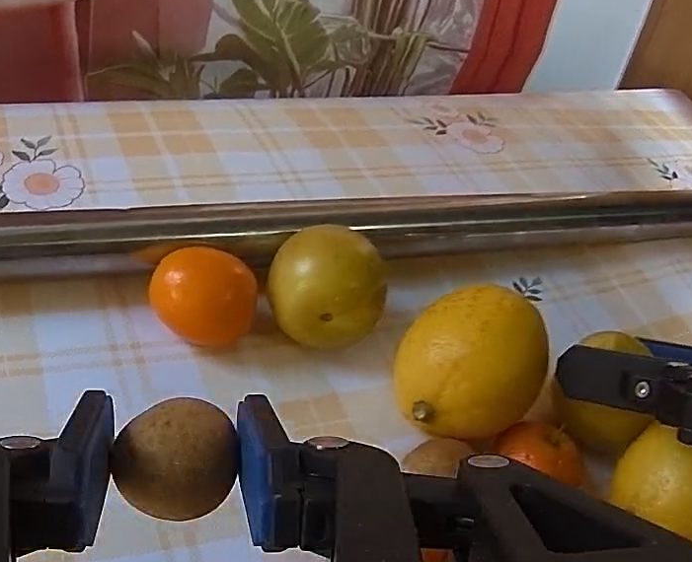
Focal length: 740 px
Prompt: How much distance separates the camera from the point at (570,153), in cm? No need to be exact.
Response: 48

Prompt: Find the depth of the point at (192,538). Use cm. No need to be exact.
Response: 22

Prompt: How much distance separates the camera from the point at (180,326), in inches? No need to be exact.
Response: 10

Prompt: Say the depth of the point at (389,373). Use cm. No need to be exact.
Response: 29

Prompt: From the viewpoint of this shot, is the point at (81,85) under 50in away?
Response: Yes.

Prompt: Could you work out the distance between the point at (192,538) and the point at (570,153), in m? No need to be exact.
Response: 0.37

